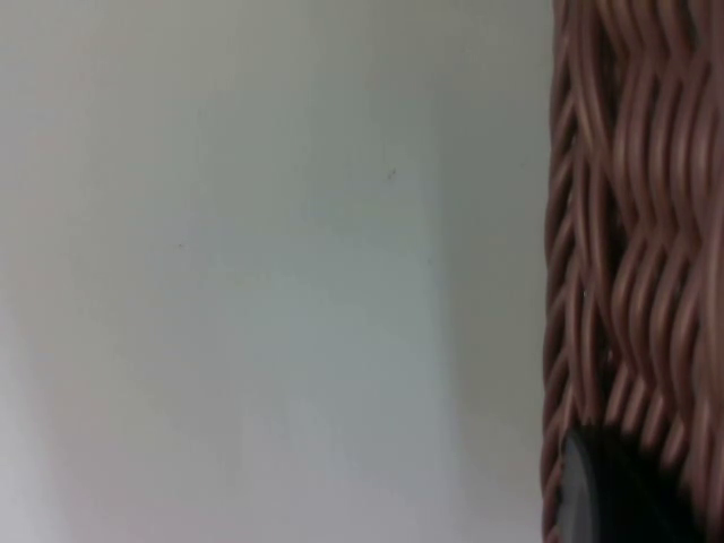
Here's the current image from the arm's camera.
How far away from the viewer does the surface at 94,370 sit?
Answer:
about 212 mm
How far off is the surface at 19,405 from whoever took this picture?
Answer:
about 205 mm
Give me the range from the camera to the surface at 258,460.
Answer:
about 222 mm
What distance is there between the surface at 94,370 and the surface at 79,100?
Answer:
about 80 mm
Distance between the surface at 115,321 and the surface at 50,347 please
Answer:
about 19 mm
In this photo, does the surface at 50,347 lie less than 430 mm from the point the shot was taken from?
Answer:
yes
